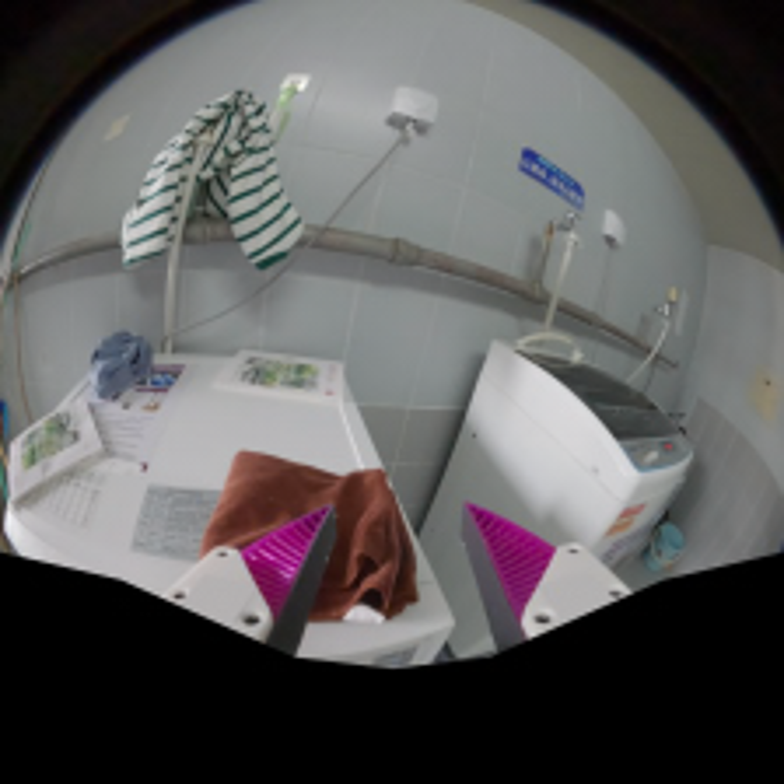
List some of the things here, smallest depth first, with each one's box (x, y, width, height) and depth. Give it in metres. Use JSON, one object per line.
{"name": "brown cloth", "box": [200, 452, 220, 168], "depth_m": 0.222}
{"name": "gray pipe", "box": [18, 217, 633, 137], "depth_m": 0.416}
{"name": "white washing machine", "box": [420, 340, 273, 318], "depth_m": 0.465}
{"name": "blue wall sign", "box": [518, 147, 66, 63], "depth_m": 0.622}
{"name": "white electrical socket", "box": [602, 210, 24, 38], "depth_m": 0.757}
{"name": "white hose", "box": [514, 332, 70, 32], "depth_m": 0.767}

